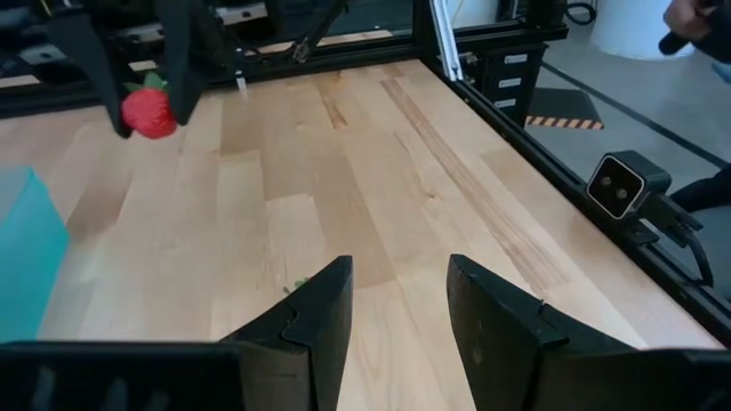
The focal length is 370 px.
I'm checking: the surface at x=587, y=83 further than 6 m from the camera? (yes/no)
No.

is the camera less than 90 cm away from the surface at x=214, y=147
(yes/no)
Yes.

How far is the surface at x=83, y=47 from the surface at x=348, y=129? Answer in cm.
27.9 cm.

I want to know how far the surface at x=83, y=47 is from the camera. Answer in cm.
23.7 cm.

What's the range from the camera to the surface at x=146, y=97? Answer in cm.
23.0 cm.

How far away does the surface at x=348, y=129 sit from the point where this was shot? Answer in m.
0.466 m.

